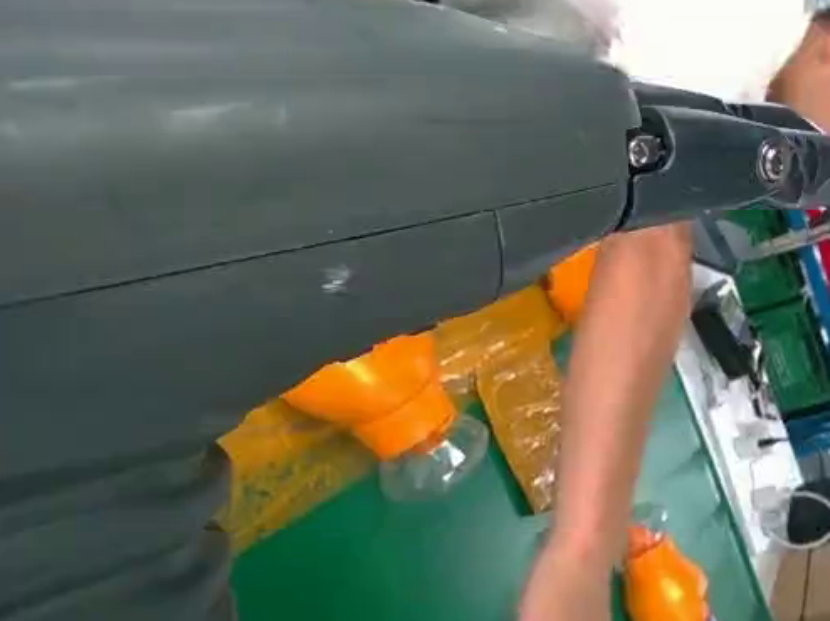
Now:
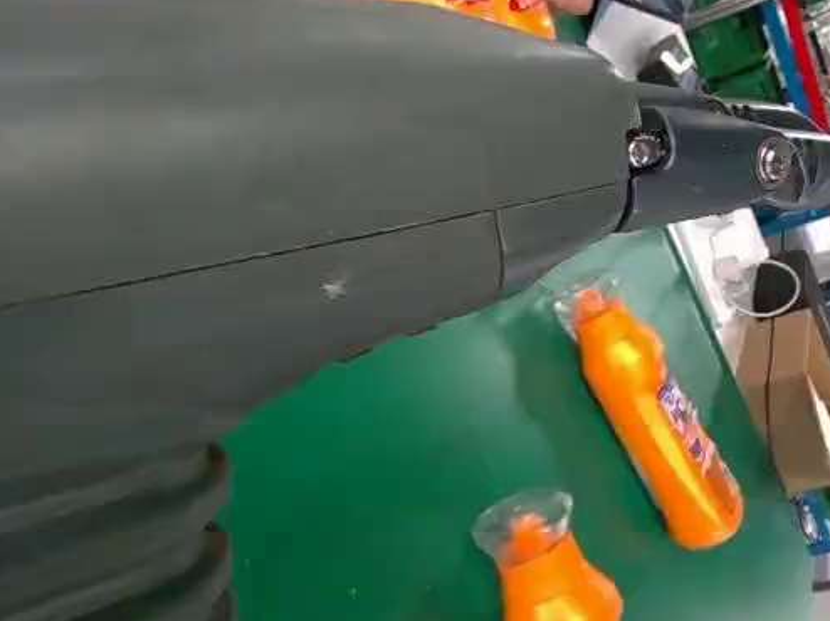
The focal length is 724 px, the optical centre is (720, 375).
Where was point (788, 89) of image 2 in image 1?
[823, 322]
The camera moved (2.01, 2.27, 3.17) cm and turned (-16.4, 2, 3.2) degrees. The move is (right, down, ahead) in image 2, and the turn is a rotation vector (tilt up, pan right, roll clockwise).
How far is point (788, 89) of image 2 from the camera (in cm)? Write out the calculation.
Match in image 1: (823, 322)
Lens distortion: small
Without the rotation = (823, 322) rotated by (16.4, -2, -3.2) degrees = (794, 98)
Disparity in y = 98 − 89 = 9 px, too small to triangulate
Depth by eye ≈ 232.4 cm
